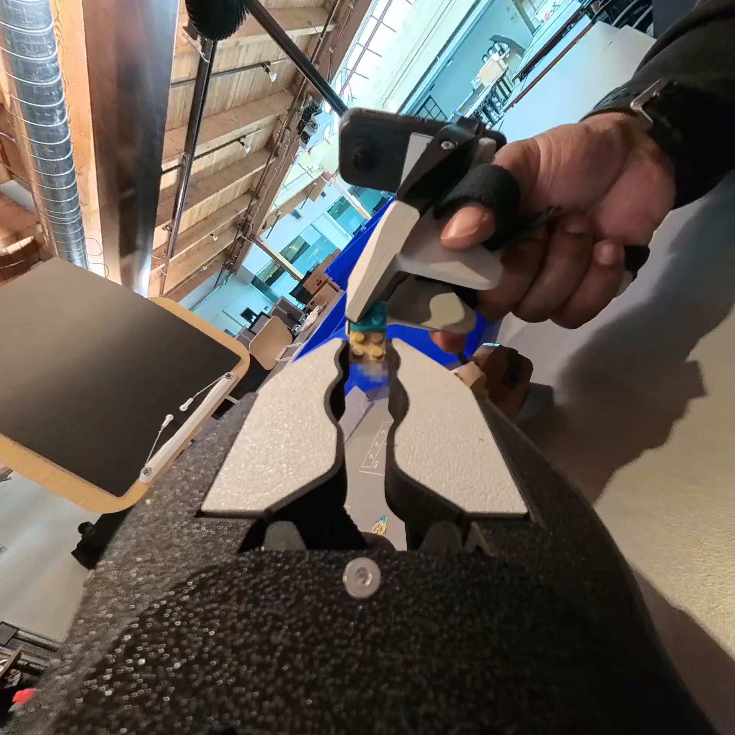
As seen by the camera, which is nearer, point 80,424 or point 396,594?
point 396,594

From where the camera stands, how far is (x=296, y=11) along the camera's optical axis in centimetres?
395.9

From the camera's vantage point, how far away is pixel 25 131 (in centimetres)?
179.5

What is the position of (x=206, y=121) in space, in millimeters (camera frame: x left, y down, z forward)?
(2159, -3294, 4136)

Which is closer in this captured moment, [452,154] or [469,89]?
[452,154]

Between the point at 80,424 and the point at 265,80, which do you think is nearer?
the point at 80,424

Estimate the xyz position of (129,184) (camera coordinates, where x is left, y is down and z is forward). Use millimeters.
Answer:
(2115, -1631, 2746)

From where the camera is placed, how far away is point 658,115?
162 millimetres

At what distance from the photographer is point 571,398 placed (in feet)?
0.622

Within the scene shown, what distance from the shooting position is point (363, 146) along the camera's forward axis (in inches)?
8.22

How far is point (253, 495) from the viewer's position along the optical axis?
6.5cm

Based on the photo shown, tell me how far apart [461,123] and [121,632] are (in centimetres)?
21.7

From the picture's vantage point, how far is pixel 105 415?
49.1 centimetres

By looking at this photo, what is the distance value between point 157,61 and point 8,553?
6.630m

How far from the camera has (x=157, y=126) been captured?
227.7 cm

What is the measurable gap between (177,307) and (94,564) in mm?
4291

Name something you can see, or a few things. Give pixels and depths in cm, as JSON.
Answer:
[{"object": "teal brick", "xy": [368, 323], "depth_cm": 13.7}, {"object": "tan plate", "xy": [366, 345], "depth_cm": 13.4}]

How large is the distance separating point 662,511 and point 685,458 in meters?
0.025
